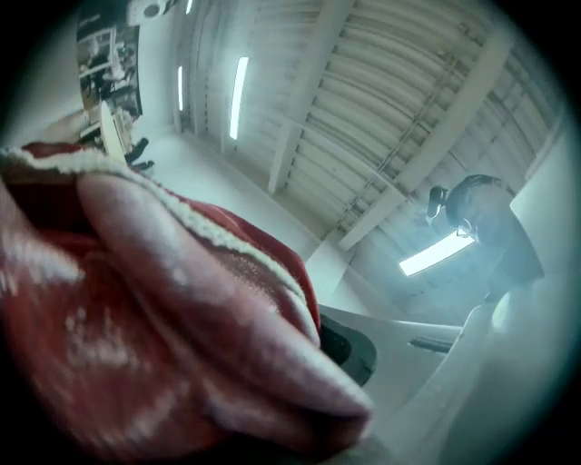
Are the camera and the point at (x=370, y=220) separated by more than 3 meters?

No.

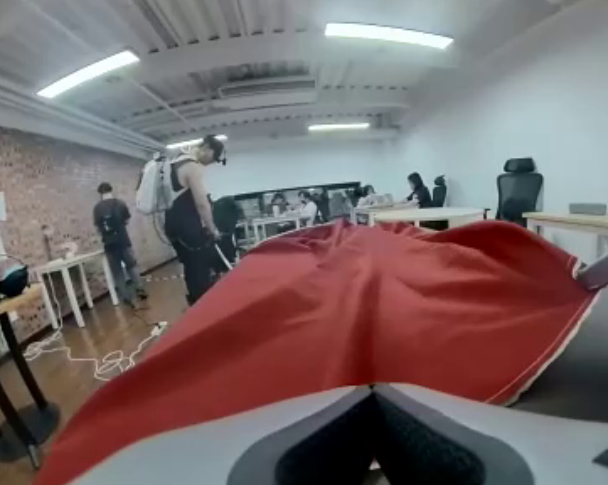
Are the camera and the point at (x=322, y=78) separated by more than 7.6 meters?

No.

